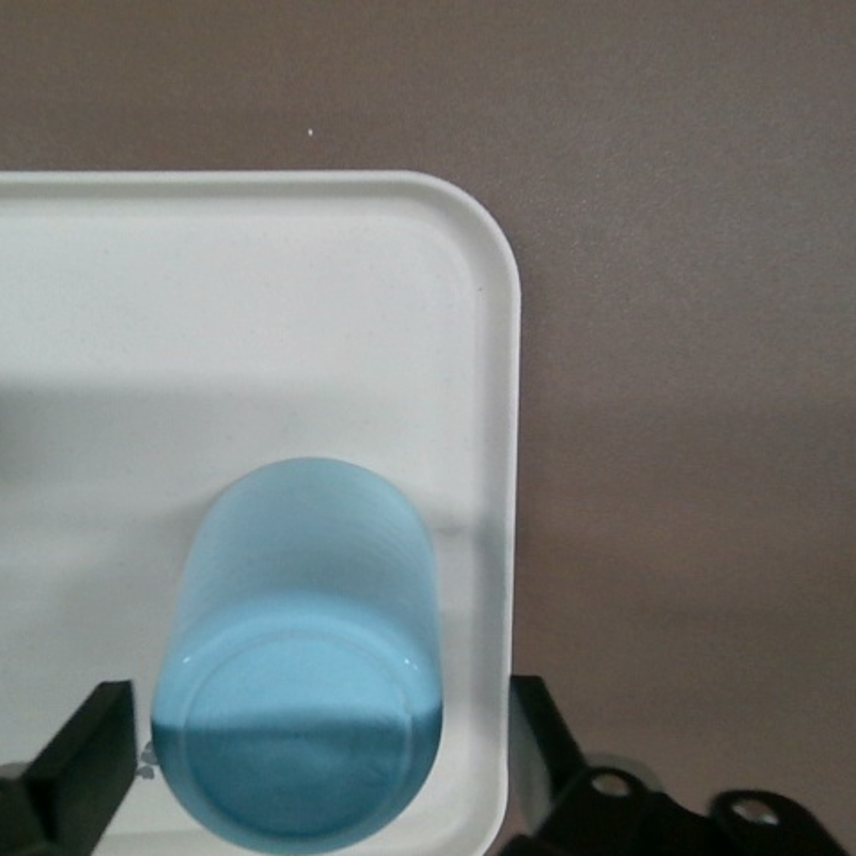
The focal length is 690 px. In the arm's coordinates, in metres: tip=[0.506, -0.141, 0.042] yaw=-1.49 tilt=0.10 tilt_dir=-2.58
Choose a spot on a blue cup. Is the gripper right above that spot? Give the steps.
Blue cup: pixel (300, 696)
Spot straight below the gripper: (324, 697)
Gap right in the image ≈ -0.003 m
Gap up in the image ≈ 0.022 m
Image right, in the arm's axes = (cos(yaw), sin(yaw)) = (cos(-1.49), sin(-1.49)) = (0.081, -0.997)
Image up, in the arm's axes = (-sin(yaw), cos(yaw)) = (0.997, 0.081)
Move = gap right × image right + gap up × image up = -0.003 × (0.081, -0.997) + 0.022 × (0.997, 0.081) = (0.022, 0.005) m
Target = tip + move = (0.506, -0.141) + (0.022, 0.005) = (0.528, -0.136) m
Distance to move = √(0.022² + 0.005²) = 0.023 m
Lined up (within 0.02 m)? 0.023 ≥ 0.02, so no
